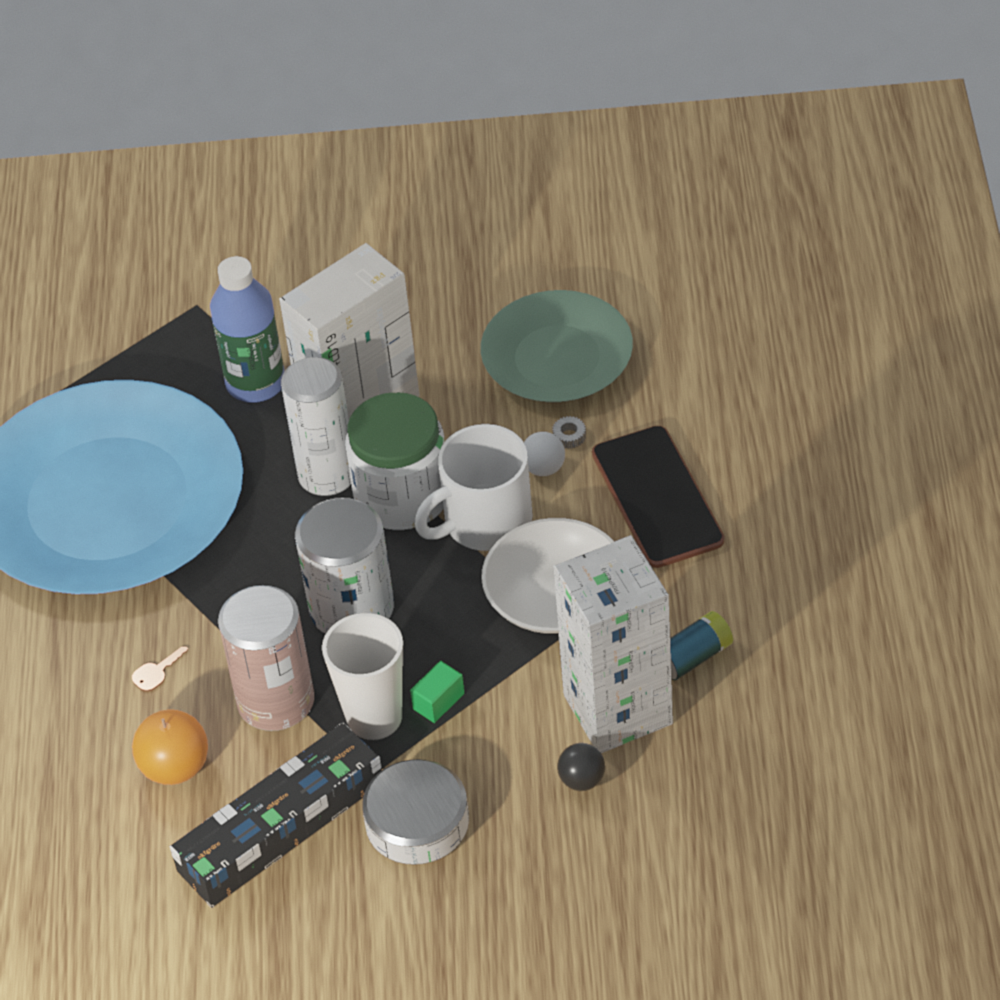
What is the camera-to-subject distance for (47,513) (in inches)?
103.23

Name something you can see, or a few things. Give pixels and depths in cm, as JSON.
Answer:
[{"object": "ball", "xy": [581, 766], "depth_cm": 236.8}, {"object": "bottle", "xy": [246, 333], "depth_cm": 262.9}]

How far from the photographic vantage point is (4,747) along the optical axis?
246.3 cm

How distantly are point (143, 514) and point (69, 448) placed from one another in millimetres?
112

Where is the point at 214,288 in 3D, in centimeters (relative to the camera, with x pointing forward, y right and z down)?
(279.8, -27.5, -20.4)

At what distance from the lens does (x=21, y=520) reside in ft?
8.582

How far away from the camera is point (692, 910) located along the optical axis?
231.6cm

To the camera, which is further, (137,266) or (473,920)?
(137,266)

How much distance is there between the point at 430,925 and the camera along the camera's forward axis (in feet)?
7.621

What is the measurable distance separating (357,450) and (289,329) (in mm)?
136

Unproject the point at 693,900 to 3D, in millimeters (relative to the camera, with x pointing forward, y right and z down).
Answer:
(2322, 155, 320)

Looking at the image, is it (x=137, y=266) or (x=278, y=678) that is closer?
(x=278, y=678)

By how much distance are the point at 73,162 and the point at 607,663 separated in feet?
3.010

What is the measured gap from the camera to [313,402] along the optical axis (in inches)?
99.17

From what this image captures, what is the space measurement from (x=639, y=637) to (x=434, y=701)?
20.6 centimetres

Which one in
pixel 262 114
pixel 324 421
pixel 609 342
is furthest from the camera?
pixel 262 114

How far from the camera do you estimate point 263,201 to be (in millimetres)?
2871

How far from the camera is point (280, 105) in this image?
13.642 feet
